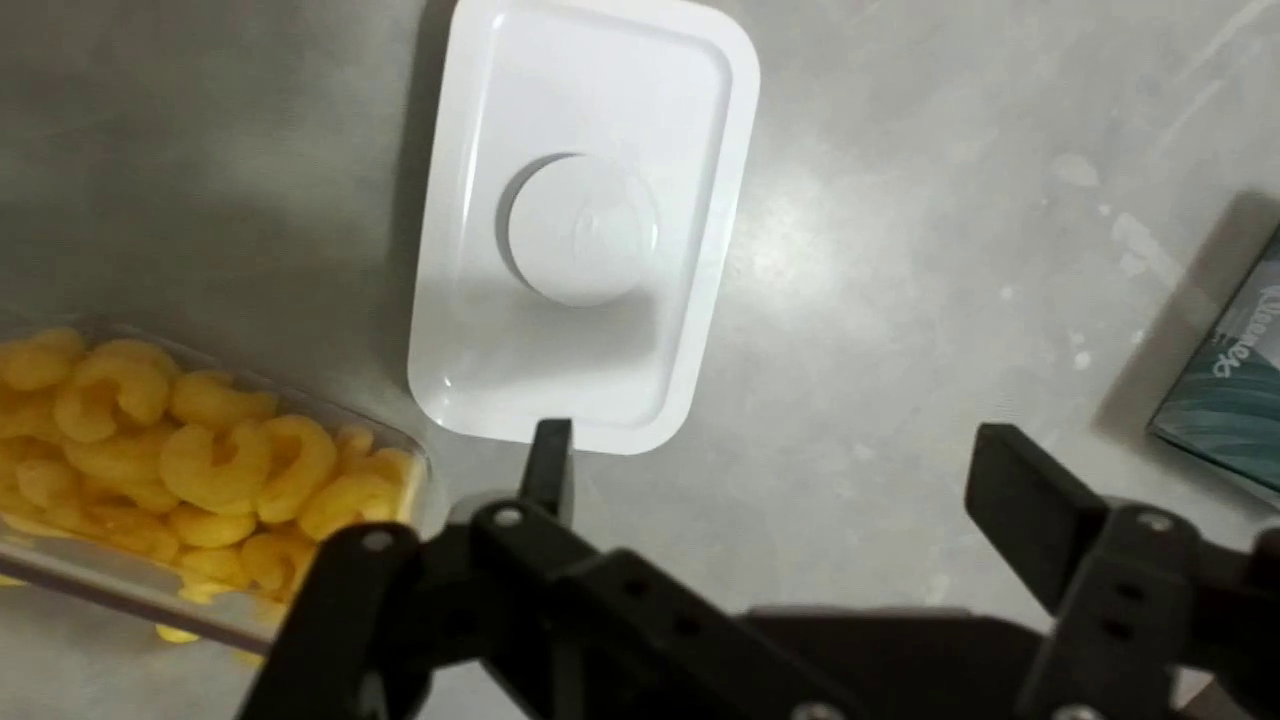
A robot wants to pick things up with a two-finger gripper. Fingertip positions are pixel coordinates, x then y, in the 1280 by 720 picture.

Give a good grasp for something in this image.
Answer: [[574, 112], [583, 339]]

